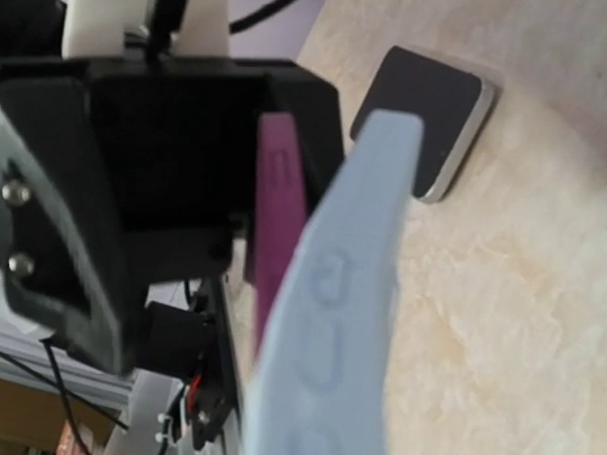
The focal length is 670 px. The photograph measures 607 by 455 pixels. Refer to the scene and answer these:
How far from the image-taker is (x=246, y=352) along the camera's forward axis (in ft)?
1.737

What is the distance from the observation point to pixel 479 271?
0.292 m

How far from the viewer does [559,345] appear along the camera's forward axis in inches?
9.23

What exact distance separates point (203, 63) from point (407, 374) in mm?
191

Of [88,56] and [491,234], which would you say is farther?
[491,234]

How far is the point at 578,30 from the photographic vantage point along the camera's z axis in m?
0.279

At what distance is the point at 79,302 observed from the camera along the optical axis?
6.00 inches

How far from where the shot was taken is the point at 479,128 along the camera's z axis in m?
0.329

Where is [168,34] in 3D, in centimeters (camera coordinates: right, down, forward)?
(-4.0, -5.7, 19.1)

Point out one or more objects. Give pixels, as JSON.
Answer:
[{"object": "purple phone", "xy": [275, 208]}]

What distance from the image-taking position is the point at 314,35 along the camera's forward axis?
0.642 meters

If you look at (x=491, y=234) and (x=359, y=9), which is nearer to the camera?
(x=491, y=234)

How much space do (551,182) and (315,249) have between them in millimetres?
214

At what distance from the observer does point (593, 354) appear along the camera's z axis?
0.218m

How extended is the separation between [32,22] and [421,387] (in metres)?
0.226

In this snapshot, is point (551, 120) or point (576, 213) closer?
point (576, 213)

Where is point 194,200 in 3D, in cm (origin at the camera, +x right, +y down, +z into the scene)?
(-3.2, -0.8, 19.7)

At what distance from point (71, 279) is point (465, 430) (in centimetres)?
17.4
